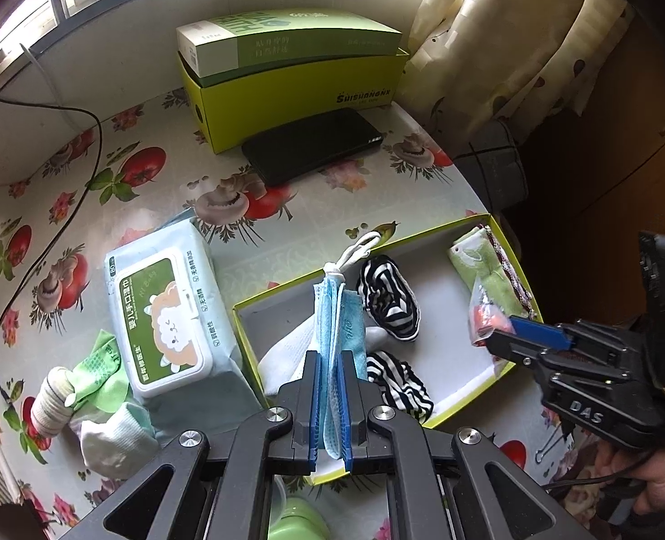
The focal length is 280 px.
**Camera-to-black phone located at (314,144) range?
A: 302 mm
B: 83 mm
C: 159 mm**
A: 302 mm

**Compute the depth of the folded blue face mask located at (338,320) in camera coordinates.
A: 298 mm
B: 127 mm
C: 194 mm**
B: 127 mm

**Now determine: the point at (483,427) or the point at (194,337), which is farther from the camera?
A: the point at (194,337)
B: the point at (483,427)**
B: the point at (483,427)

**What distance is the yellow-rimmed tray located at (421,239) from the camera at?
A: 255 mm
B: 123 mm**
A: 255 mm

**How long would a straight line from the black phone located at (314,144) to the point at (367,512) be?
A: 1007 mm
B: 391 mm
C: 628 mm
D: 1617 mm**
B: 391 mm

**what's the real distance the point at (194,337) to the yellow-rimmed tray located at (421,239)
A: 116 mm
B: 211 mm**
B: 211 mm

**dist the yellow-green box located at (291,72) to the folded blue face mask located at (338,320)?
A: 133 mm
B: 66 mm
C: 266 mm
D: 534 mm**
C: 266 mm

